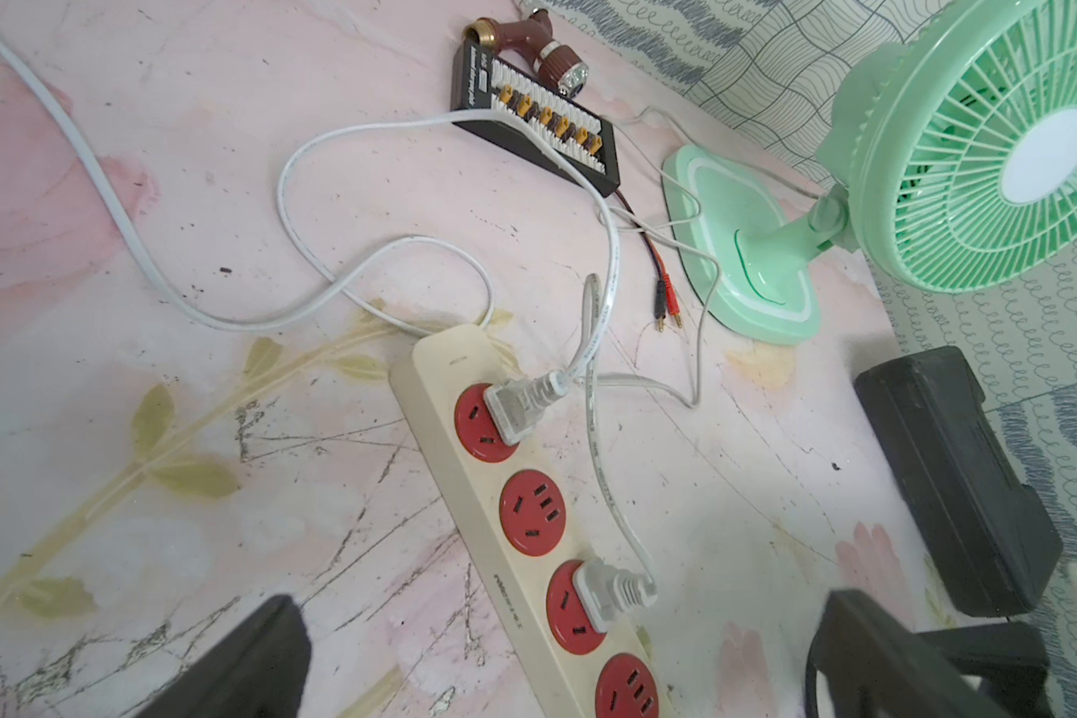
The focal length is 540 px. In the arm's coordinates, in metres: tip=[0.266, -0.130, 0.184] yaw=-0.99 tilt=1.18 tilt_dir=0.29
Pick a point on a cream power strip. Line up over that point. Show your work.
Cream power strip: pixel (610, 716)
Going straight down, the gripper lands at: (315, 682)
Gap right in the picture ≈ 0.121 m
Gap up in the picture ≈ -0.009 m
Picture right, in the arm's axes = (cos(yaw), sin(yaw)) = (cos(-0.99), sin(-0.99)) = (0.549, -0.836)
Picture up, in the arm's axes = (-sin(yaw), cos(yaw)) = (0.836, 0.549)
Move = gap right × picture right + gap up × picture up = 0.121 × (0.549, -0.836) + (-0.009) × (0.836, 0.549) = (0.059, -0.106) m
New position = tip + move = (0.266, -0.130) + (0.059, -0.106) = (0.325, -0.236) m
Length of the move = √(0.059² + (-0.106)²) = 0.121 m
Lined up to begin with (within 0.02 m)? 0.121 ≥ 0.02, so no
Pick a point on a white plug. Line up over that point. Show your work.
White plug: pixel (519, 400)
Going straight down, the gripper lands at: (315, 682)
Gap right in the picture ≈ 0.049 m
Gap up in the picture ≈ 0.102 m
Picture right, in the arm's axes = (cos(yaw), sin(yaw)) = (cos(-0.99), sin(-0.99)) = (0.549, -0.836)
Picture up, in the arm's axes = (-sin(yaw), cos(yaw)) = (0.836, 0.549)
Move = gap right × picture right + gap up × picture up = 0.049 × (0.549, -0.836) + 0.102 × (0.836, 0.549) = (0.112, 0.015) m
New position = tip + move = (0.266, -0.130) + (0.112, 0.015) = (0.378, -0.115) m
Length of the move = √(0.112² + 0.015²) = 0.113 m
Lined up to begin with (within 0.02 m)? 0.113 ≥ 0.02, so no
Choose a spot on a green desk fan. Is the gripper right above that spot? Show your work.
Green desk fan: pixel (1003, 125)
Going straight down, the gripper lands at: (315, 682)
Gap right in the picture ≈ 0.281 m
Gap up in the picture ≈ 0.271 m
Picture right, in the arm's axes = (cos(yaw), sin(yaw)) = (cos(-0.99), sin(-0.99)) = (0.549, -0.836)
Picture up, in the arm's axes = (-sin(yaw), cos(yaw)) = (0.836, 0.549)
Move = gap right × picture right + gap up × picture up = 0.281 × (0.549, -0.836) + 0.271 × (0.836, 0.549) = (0.381, -0.086) m
New position = tip + move = (0.266, -0.130) + (0.381, -0.086) = (0.647, -0.216) m
Length of the move = √(0.381² + (-0.086)²) = 0.391 m
Lined up (within 0.02 m)? 0.391 ≥ 0.02, so no
